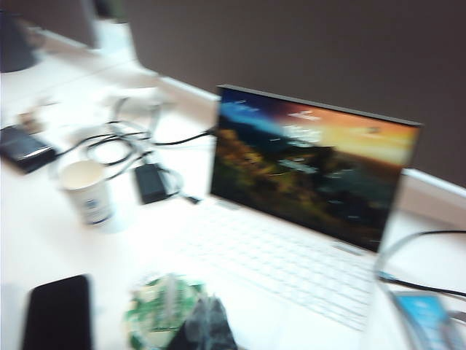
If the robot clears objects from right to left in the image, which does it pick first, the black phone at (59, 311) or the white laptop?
the white laptop

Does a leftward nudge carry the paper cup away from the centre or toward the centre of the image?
away from the centre

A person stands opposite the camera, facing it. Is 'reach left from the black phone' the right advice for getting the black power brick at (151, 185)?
yes

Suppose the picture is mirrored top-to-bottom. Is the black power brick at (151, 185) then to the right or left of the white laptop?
left

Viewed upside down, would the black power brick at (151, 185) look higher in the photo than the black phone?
no

